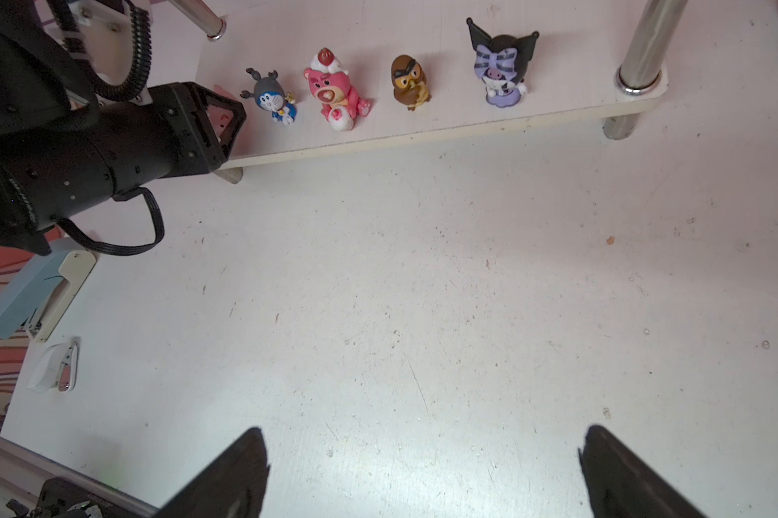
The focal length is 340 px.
distance camera the pale stapler
A) 46.8cm B) 29.5cm
A

what is distance between the pale stapler located at (32, 293) and the pink bear located at (335, 91)
A) 139.4cm B) 52.8cm C) 32.5cm D) 85.8cm
B

Estimate the camera's range to the white clip.
A) 91.4cm B) 45.1cm C) 185.5cm D) 22.2cm
B

Teleop here, how wide is the pink bear so I can set the jaws?
A) 4.7cm B) 3.3cm
B

